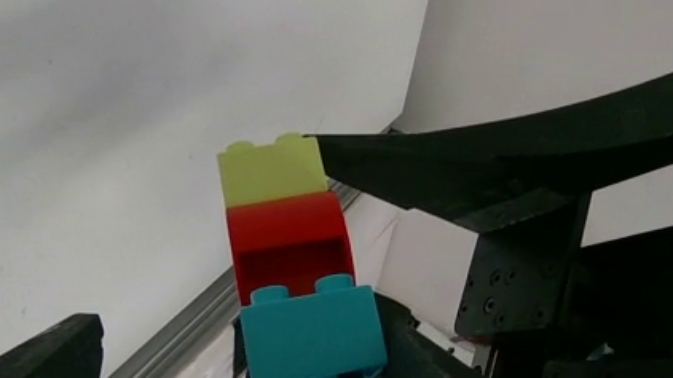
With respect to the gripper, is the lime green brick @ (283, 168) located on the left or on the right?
right
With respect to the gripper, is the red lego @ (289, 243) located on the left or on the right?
right
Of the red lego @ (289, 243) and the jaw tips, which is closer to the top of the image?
the red lego @ (289, 243)
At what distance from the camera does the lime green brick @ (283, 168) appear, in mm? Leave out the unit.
192
